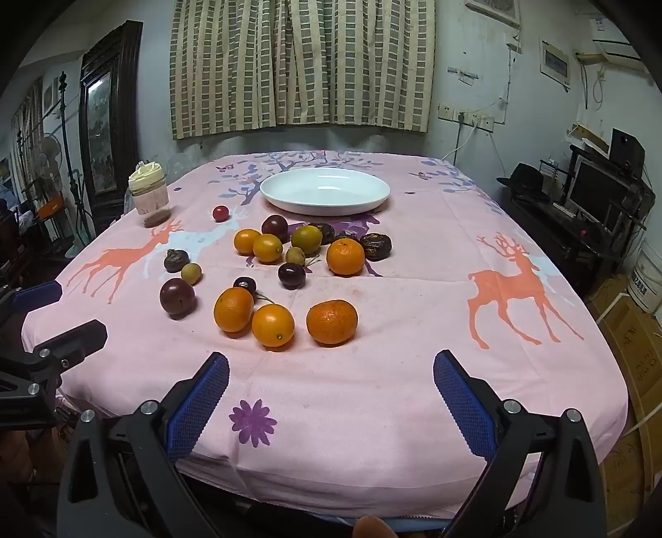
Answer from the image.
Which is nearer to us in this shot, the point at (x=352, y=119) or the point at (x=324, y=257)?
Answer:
the point at (x=324, y=257)
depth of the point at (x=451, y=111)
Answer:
102.6 centimeters
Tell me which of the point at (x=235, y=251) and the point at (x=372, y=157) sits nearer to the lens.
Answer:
the point at (x=235, y=251)
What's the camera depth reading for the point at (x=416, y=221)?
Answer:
41.9 centimeters
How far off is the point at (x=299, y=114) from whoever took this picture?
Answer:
106.8 centimeters
